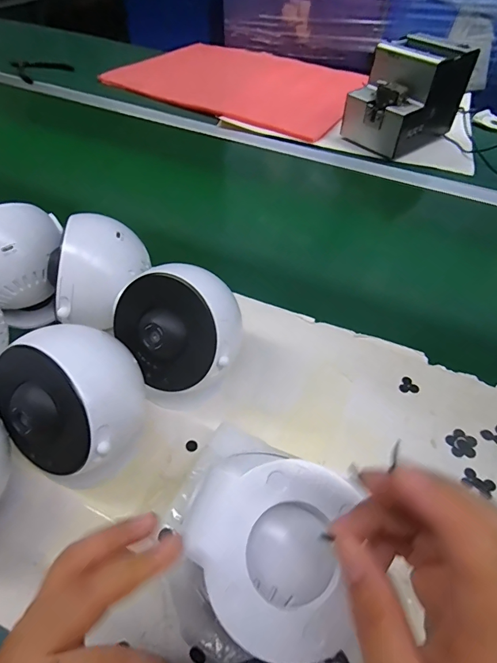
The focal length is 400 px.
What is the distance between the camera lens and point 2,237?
0.35m

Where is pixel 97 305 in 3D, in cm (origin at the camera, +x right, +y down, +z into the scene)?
(-13.3, -2.3, 35.2)

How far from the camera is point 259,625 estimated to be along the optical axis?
0.18m

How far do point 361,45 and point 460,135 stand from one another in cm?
40.4

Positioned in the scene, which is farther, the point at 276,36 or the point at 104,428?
the point at 276,36

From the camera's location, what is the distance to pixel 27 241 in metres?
0.36

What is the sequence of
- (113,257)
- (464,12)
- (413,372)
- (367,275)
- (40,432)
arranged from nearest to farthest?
(40,432) < (113,257) < (413,372) < (464,12) < (367,275)

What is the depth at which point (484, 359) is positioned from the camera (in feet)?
3.87

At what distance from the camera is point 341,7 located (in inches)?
36.79

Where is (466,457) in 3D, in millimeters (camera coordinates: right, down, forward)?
(193, 112, 357)

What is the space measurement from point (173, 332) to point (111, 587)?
186 millimetres

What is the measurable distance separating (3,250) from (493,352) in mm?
1237

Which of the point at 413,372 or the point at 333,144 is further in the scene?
the point at 333,144

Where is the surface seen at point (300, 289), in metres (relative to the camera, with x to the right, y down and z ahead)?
(0.175, -0.140, 1.337)

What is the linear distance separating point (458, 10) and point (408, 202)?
416 mm

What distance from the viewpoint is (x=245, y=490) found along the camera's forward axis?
0.655ft

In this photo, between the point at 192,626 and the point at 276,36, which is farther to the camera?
the point at 276,36

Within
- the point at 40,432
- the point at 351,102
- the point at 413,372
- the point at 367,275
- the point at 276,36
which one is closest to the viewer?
the point at 40,432

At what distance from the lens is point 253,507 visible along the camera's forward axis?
0.644 ft

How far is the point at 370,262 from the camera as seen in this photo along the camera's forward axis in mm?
1232

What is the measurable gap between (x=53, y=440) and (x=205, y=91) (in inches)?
36.01

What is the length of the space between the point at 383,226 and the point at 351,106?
491 mm

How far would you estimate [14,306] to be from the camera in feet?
1.30
